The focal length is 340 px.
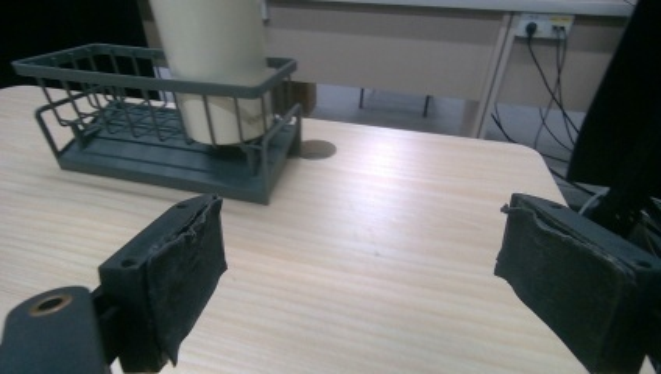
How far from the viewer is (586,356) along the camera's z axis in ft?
0.22

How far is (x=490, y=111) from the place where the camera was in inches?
57.63

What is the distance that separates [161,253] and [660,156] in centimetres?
144.5

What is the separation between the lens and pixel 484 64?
138.5cm

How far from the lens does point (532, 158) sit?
0.38 m

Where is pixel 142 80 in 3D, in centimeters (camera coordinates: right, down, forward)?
(-14.5, -8.3, 26.1)

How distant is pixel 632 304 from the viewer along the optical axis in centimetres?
6.1

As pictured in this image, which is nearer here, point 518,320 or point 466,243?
point 518,320

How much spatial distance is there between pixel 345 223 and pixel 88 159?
0.854ft

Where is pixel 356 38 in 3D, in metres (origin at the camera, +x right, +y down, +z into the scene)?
(0.114, -0.645, 1.467)

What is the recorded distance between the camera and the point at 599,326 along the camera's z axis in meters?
0.07

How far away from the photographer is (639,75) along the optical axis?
3.305 feet

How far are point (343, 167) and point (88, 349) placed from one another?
31.2cm

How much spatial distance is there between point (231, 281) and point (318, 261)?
0.200 ft

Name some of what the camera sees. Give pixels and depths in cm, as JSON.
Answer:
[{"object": "basket", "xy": [156, 133], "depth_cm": 32.5}]

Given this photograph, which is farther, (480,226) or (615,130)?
(615,130)

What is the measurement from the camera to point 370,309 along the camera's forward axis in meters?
0.21
